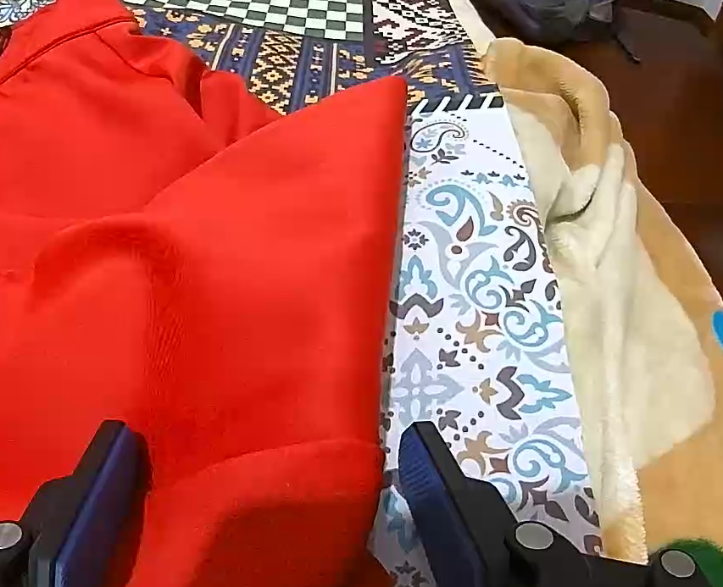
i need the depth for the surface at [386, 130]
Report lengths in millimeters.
176 mm
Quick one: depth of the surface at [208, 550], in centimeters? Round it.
8 cm
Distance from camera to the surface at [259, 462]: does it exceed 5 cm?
yes
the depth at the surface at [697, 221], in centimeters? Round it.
96 cm
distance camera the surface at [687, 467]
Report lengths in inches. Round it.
6 in
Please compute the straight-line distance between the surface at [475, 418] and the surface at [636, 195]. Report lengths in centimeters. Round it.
18 cm
